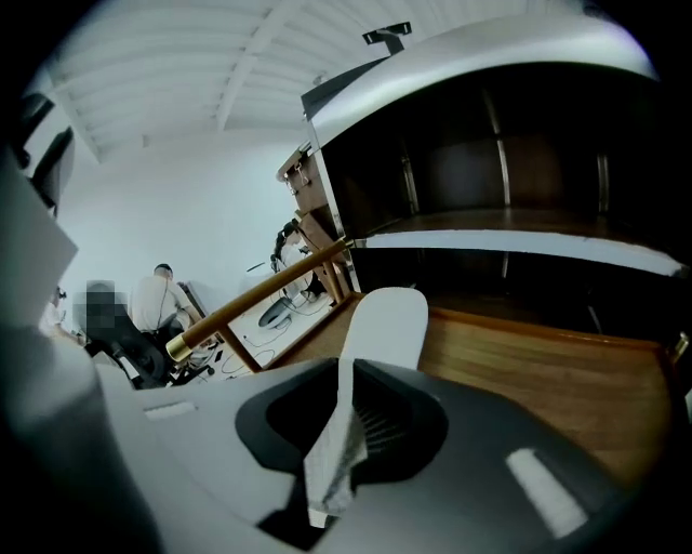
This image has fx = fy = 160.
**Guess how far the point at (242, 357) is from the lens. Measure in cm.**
23.1 centimetres

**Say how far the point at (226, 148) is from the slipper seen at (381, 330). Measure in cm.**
315.6 centimetres

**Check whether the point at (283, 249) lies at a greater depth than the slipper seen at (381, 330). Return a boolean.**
true

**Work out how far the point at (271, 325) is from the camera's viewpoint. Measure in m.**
1.583 metres

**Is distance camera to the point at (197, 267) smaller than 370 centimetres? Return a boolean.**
true

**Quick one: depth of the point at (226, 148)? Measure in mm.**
1756 millimetres

